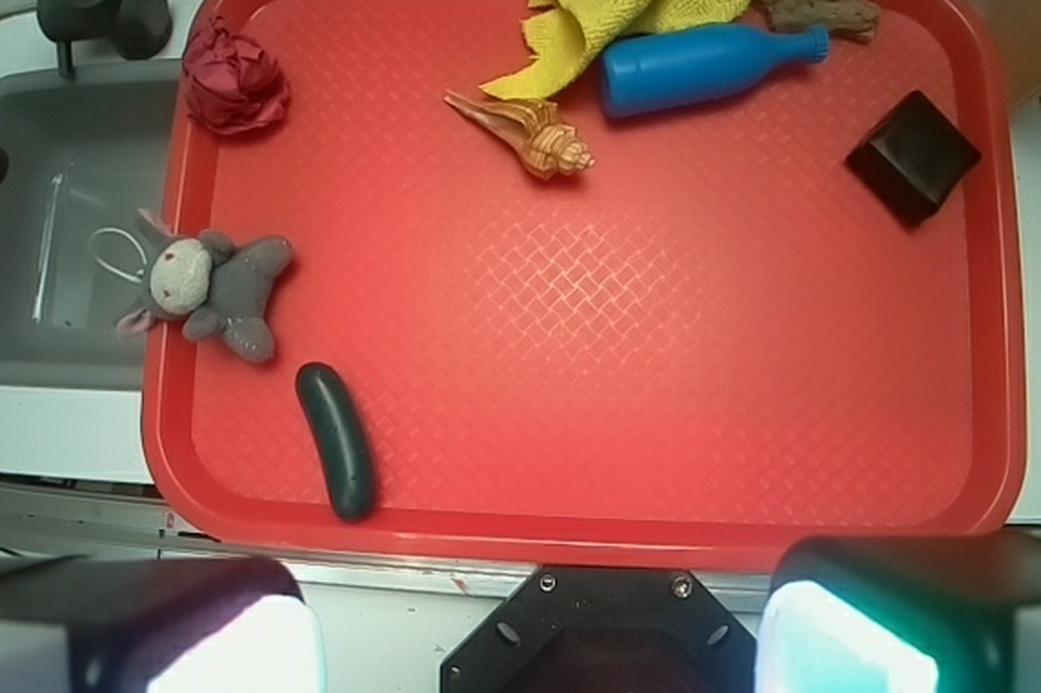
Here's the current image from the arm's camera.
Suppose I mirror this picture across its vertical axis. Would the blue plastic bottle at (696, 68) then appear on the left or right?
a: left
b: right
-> a
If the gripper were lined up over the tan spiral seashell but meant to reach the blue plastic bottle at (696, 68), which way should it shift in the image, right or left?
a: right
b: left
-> a
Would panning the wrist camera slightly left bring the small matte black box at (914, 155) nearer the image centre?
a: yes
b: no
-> b
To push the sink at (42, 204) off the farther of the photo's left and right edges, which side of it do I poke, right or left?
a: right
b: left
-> b
